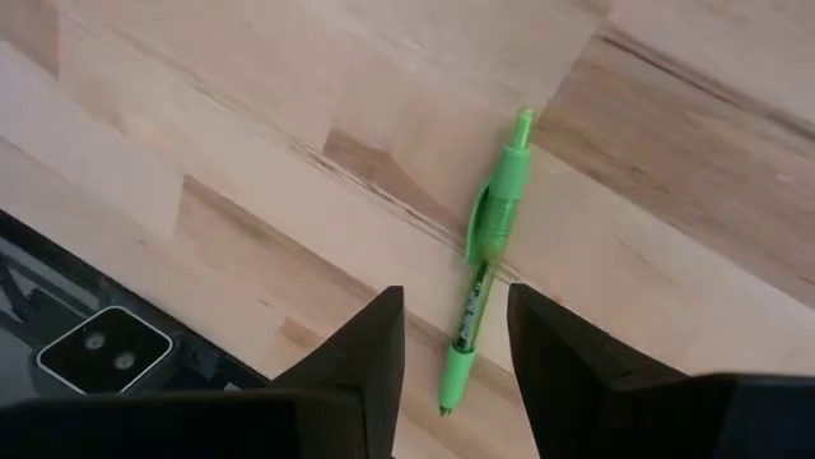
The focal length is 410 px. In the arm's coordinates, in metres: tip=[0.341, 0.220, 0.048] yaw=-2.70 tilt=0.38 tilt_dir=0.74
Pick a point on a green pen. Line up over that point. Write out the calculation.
Green pen: pixel (484, 287)
Where the gripper would land: (491, 230)
Offset right in the image ≈ 0.000 m
Offset up in the image ≈ -0.026 m
Image right, in the arm's axes = (cos(yaw), sin(yaw)) = (cos(-2.70), sin(-2.70)) = (-0.904, -0.427)
Image up, in the arm's axes = (-sin(yaw), cos(yaw)) = (0.427, -0.904)
Move = offset right × image right + offset up × image up = 0.000 × (-0.904, -0.427) + (-0.026) × (0.427, -0.904) = (-0.011, 0.024) m
New position = tip + move = (0.341, 0.220) + (-0.011, 0.024) = (0.330, 0.244) m
Distance to move = √((-0.011)² + 0.024²) = 0.026 m
Lined up before the move (within 0.02 m)? 0.026 ≥ 0.02, so no
